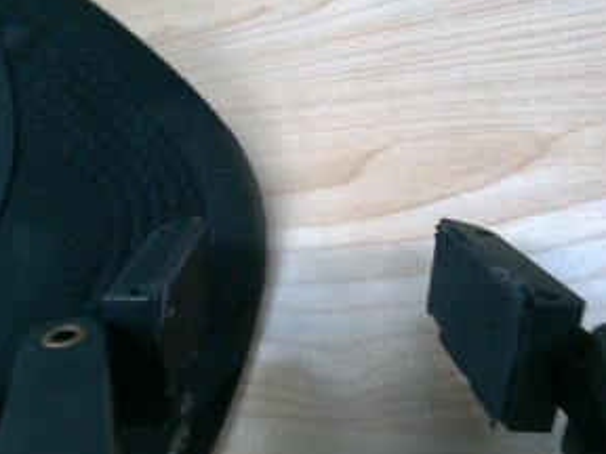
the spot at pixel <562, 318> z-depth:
6.9 cm.
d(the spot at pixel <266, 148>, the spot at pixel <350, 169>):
3.4 cm.
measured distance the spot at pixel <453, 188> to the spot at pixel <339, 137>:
4.4 cm.
